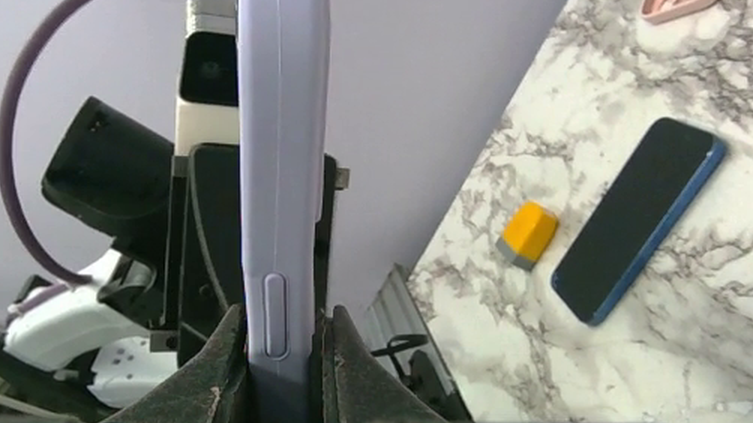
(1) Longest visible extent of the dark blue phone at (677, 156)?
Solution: 14.4 centimeters
